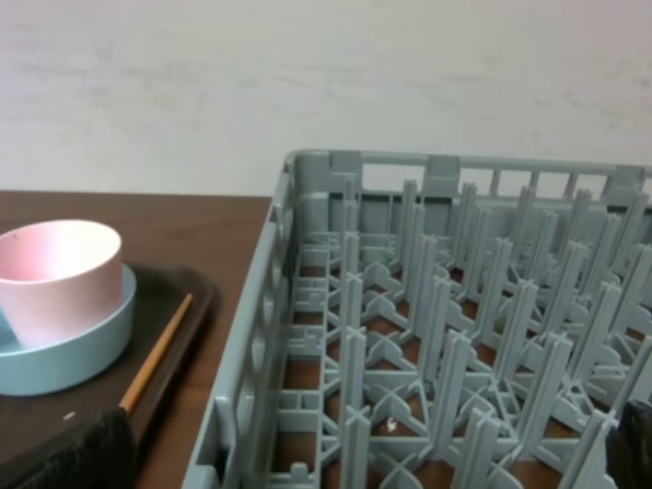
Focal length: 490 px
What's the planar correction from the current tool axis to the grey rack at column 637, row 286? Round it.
Right by 20 cm, then down by 9 cm.
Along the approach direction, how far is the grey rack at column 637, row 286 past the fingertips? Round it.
Around 25 cm.
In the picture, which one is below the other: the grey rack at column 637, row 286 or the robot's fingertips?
The robot's fingertips.
